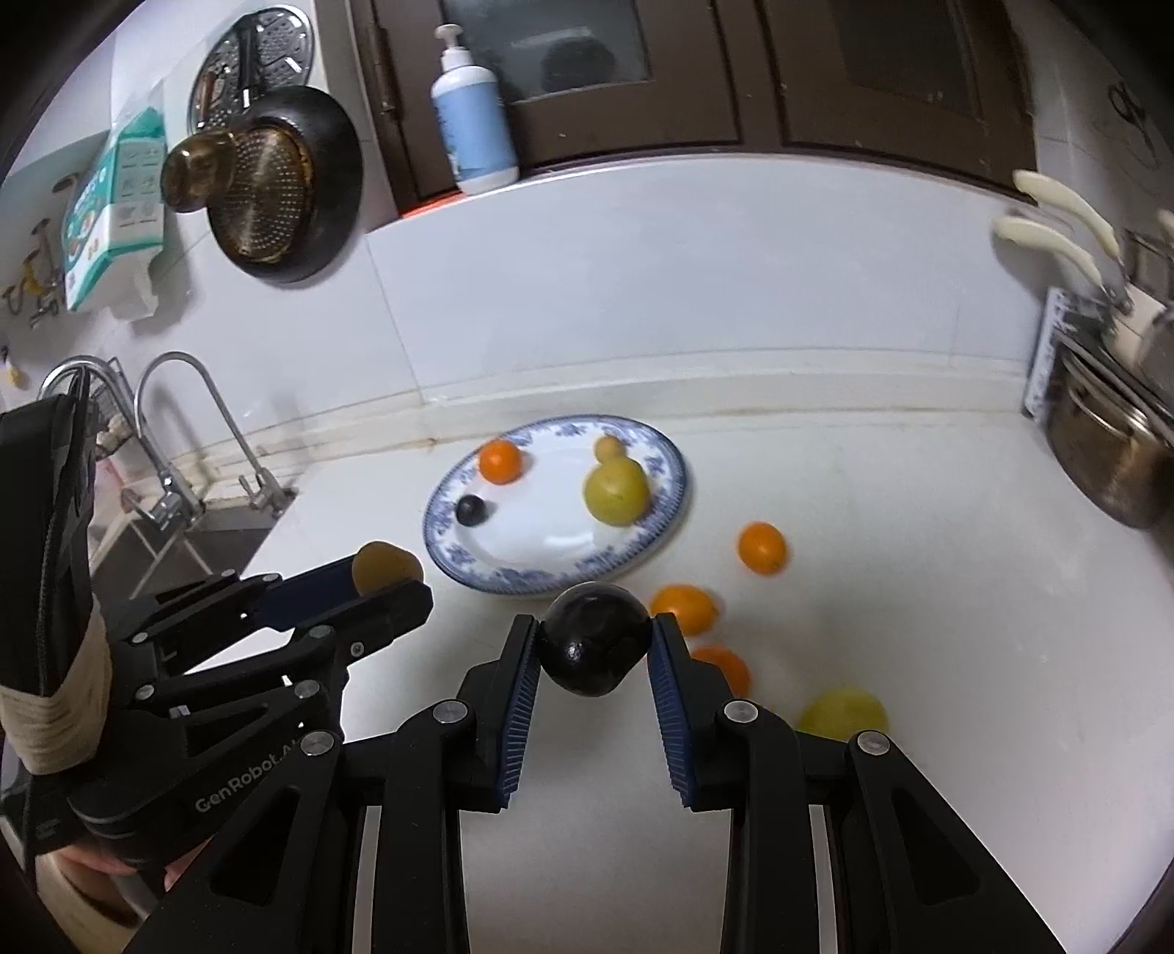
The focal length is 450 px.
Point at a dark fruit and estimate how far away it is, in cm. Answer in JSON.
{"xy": [594, 649], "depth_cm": 10.7}
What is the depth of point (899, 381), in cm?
37.0
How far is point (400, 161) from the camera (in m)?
0.344
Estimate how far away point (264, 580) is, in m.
0.135
